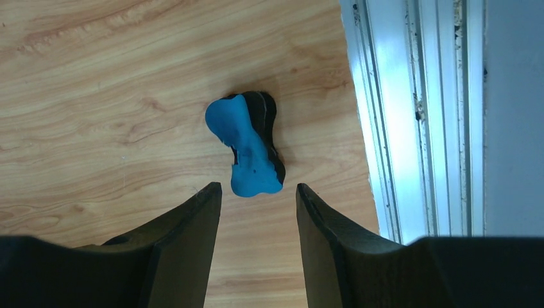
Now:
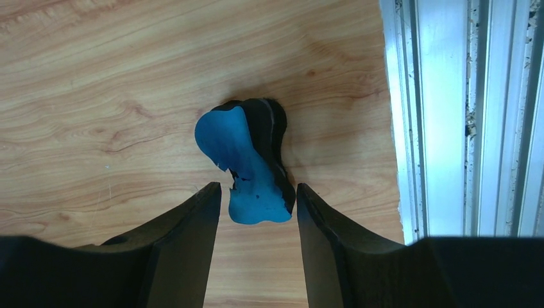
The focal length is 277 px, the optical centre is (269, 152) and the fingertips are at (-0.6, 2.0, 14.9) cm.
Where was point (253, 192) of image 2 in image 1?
[251, 166]
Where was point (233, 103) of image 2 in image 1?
[235, 94]
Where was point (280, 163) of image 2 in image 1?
[272, 145]
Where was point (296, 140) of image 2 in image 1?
[284, 125]
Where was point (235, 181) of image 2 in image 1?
[237, 157]
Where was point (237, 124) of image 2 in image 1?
[239, 109]
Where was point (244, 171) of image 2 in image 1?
[243, 149]
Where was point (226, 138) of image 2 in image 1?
[230, 122]
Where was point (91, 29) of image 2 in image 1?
[120, 40]
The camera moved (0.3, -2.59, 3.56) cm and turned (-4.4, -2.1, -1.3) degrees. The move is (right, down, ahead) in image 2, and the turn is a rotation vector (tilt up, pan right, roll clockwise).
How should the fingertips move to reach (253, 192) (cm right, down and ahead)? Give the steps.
In image 1: (251, 166)
Lens distortion: small
With the camera's turn undone = (251, 166) rotated by (4.4, 2.1, 1.3) degrees = (261, 144)
Disparity in y = 144 - 192 = -48 px
Pixels from centre = 144 - 152 = -8 px
Depth = (focal length * move down - pixels from centre * move ahead) / disparity = (277 * (-2.59) - (-8) * 3.56) / (-48) = (-717.43 - (-28.48)) / (-48) = -688.95 / (-48) = 14.4 cm
Right of the camera = (x - centre x) * depth / focal length = (253 - 269) * 14.4 / 277 = -0.8 cm
Down from the camera = (y - centre y) * depth / focal length = (192 - 152) * 14.4 / 277 = 2.1 cm
Offset = (right, down, depth) - fingertips = (-0.8, 2.1, 14.4) - (-0.6, 2.0, 14.9) = (-0.2, 0.1, -0.5) cm
Would the fingertips close on that exact spot? yes
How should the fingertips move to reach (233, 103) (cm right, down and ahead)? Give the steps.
In image 1: (235, 94)
Lens distortion: small
With the camera's turn undone = (235, 94) rotated by (4.4, 2.1, 1.3) degrees = (246, 71)
Disparity in y = 71 - 103 = -32 px
Pixels from centre = 71 - 152 = -81 px
Depth = (focal length * move down - pixels from centre * move ahead) / disparity = (277 * (-2.59) - (-81) * 3.56) / (-32) = (-717.43 - (-288.36)) / (-32) = -429.07 / (-32) = 13.4 cm
Right of the camera = (x - centre x) * depth / focal length = (233 - 269) * 13.4 / 277 = -1.7 cm
Down from the camera = (y - centre y) * depth / focal length = (103 - 152) * 13.4 / 277 = -2.4 cm
Offset = (right, down, depth) - fingertips = (-1.7, -2.4, 13.4) - (-0.6, 2.0, 14.9) = (-1.1, -4.4, -1.5) cm
Would the fingertips close on that exact spot? no
